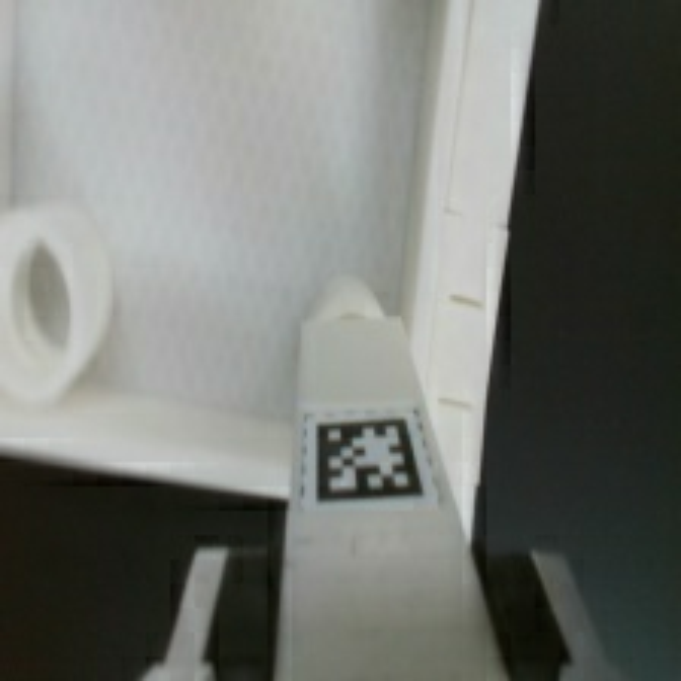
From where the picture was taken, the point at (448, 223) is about 15.7 centimetres away.
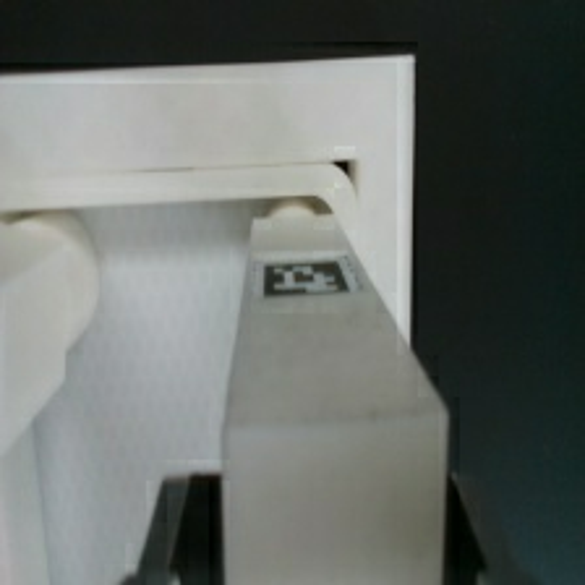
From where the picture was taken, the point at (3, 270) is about 12.7 centimetres away.
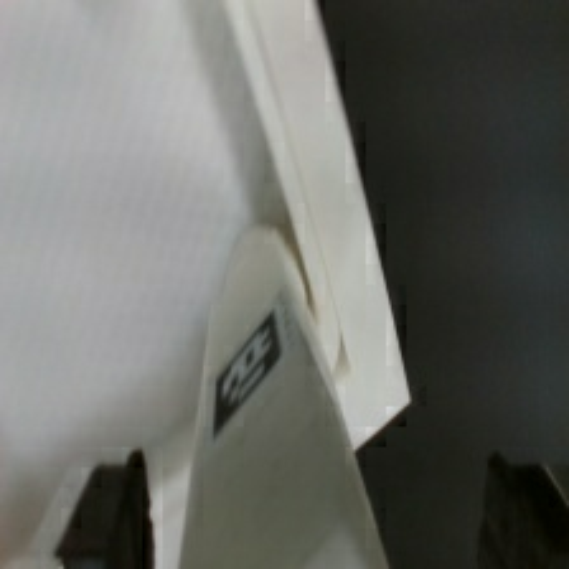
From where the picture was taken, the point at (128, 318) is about 17.3 centimetres away.
